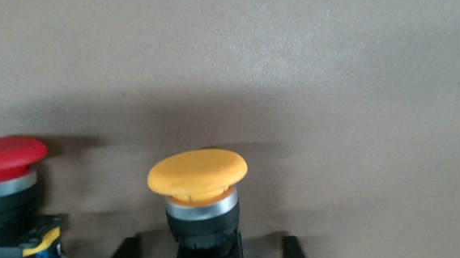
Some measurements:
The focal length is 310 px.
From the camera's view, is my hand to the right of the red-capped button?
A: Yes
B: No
A
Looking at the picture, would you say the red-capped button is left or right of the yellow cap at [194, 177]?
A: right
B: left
B
